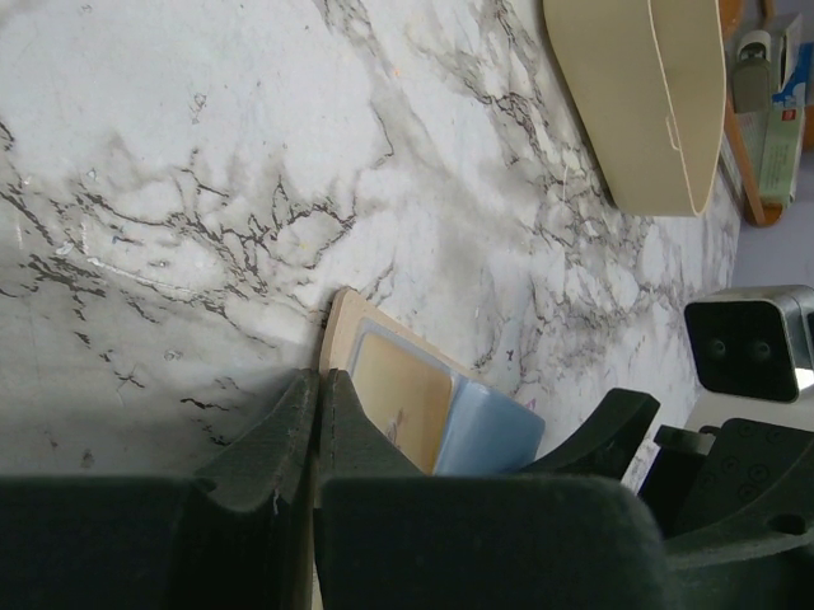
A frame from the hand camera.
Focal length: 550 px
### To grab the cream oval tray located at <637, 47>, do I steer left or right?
Right.

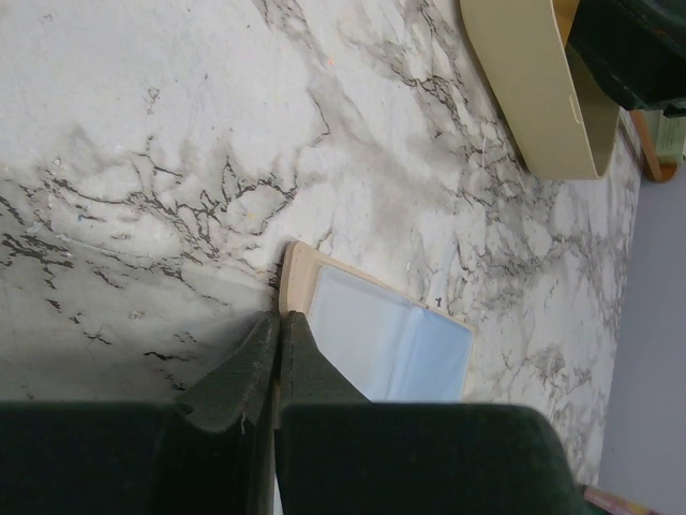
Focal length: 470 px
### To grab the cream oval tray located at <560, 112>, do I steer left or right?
Right.

